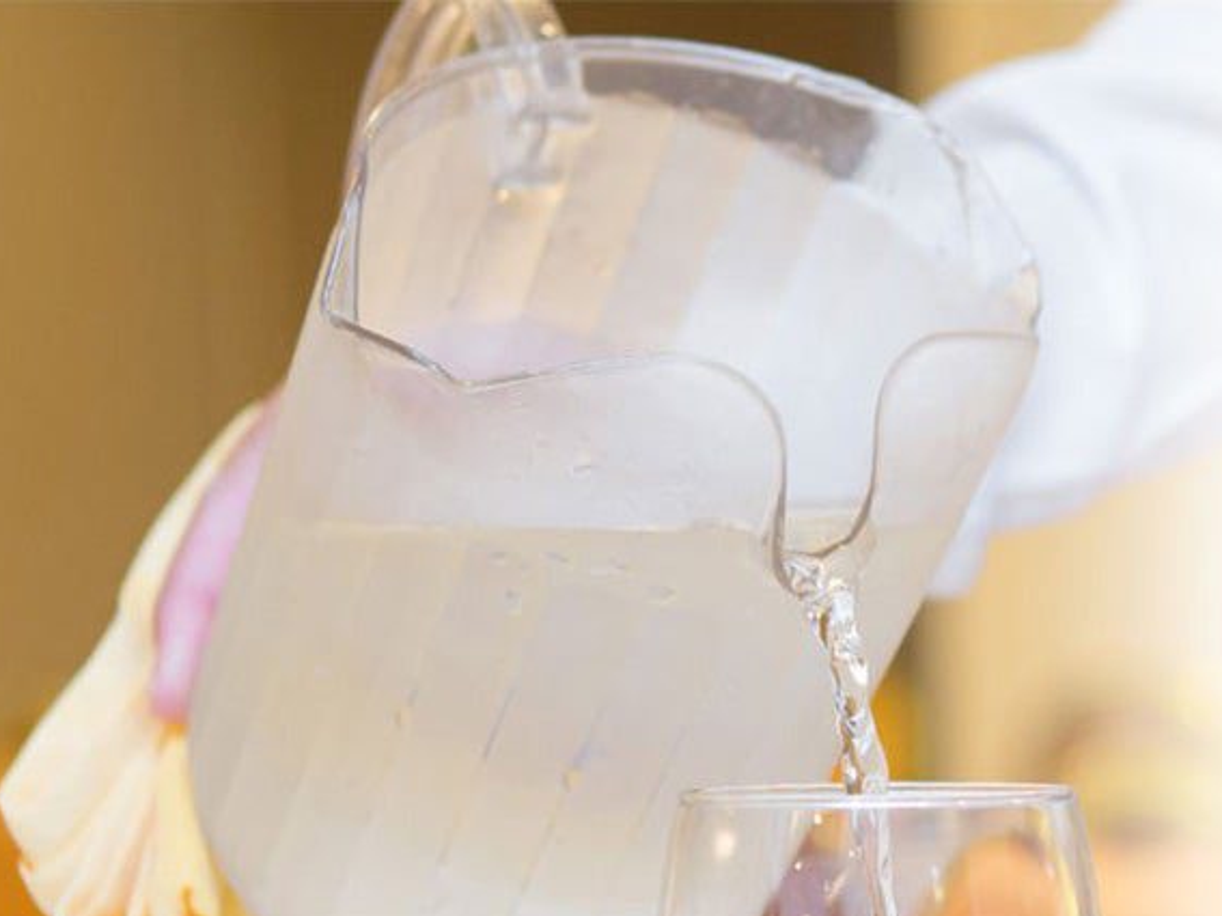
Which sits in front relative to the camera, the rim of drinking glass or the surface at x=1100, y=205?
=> The rim of drinking glass
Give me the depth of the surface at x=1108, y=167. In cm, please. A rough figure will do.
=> 82 cm
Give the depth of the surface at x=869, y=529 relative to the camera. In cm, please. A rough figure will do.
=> 64 cm
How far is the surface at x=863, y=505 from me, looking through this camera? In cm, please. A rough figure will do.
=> 64 cm
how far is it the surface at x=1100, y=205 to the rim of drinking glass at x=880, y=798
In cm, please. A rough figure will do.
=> 28 cm
